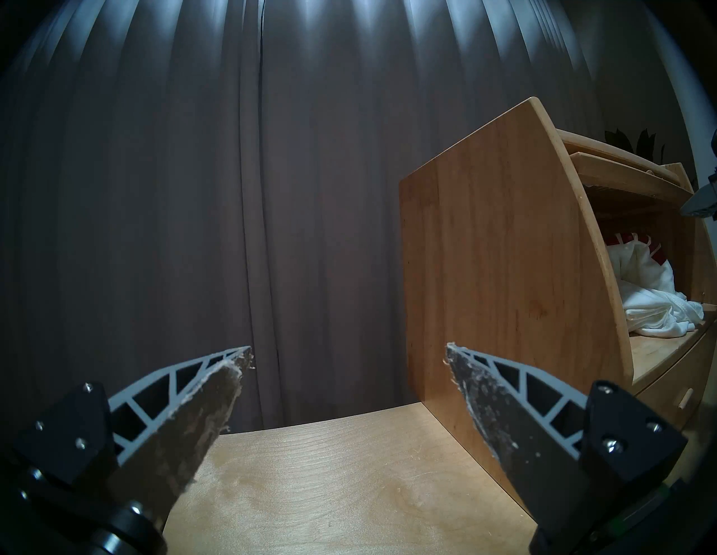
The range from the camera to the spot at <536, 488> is 5.6 centimetres.
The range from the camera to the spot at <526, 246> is 22.6 centimetres.
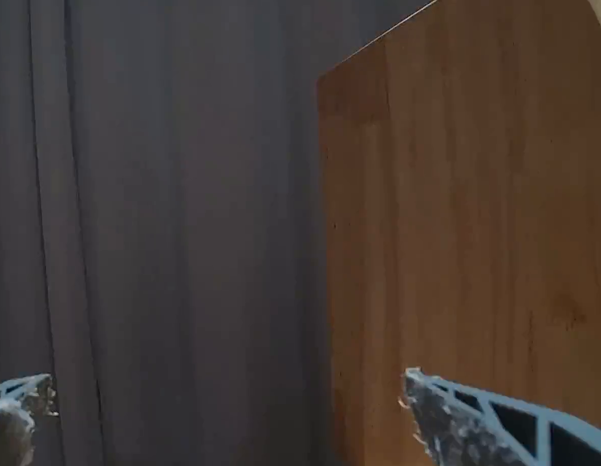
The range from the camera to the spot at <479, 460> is 8.1 centimetres.
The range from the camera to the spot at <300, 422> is 103.7 centimetres.
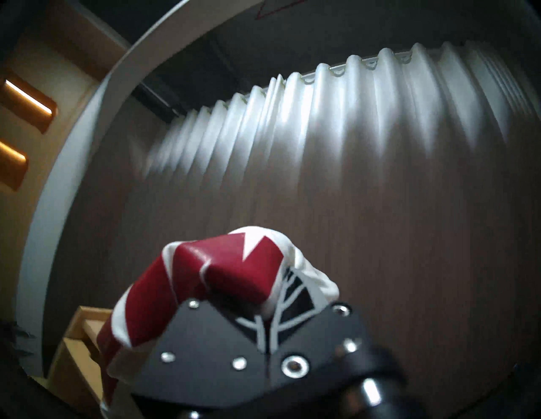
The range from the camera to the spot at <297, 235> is 105.3 centimetres.
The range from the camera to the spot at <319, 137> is 123.1 centimetres.
